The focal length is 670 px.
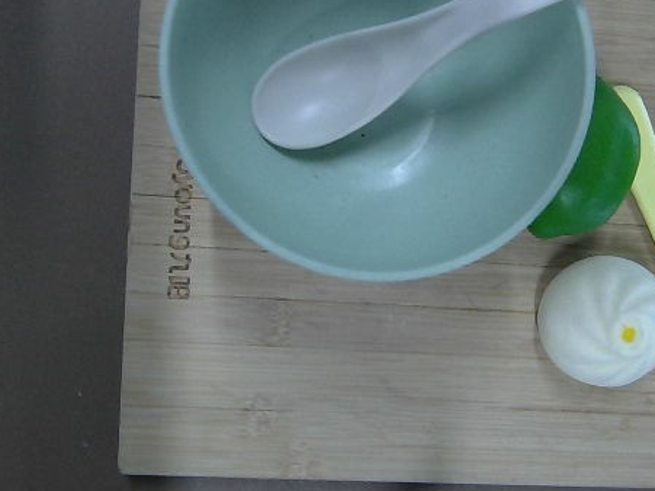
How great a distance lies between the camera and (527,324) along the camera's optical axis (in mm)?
319

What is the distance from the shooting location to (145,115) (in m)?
0.305

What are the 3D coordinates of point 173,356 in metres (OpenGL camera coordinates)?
(-0.071, -0.051, -0.316)

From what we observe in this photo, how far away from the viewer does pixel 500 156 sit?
23.8 centimetres

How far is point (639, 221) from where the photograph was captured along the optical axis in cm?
31.7

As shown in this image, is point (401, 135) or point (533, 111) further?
point (401, 135)

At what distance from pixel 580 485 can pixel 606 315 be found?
0.096 metres

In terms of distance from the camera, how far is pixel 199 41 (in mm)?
217

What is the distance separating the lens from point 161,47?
0.200m

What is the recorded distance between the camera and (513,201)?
21.6 centimetres

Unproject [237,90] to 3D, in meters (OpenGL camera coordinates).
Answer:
(-0.032, 0.056, -0.241)

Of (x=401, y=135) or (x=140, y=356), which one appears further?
(x=140, y=356)

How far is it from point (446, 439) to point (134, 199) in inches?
7.25

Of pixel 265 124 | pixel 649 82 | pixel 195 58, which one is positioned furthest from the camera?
pixel 649 82

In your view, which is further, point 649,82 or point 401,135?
point 649,82

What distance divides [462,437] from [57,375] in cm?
19.6

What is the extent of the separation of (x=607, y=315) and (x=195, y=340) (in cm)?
18.4

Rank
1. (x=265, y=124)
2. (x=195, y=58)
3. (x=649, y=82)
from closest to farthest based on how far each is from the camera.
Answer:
1. (x=195, y=58)
2. (x=265, y=124)
3. (x=649, y=82)

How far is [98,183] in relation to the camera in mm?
322

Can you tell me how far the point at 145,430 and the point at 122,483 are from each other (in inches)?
1.46

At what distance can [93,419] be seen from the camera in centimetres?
33.2

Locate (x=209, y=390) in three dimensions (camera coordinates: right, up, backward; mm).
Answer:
(-54, -67, -317)

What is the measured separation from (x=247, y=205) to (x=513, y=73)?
0.353 feet
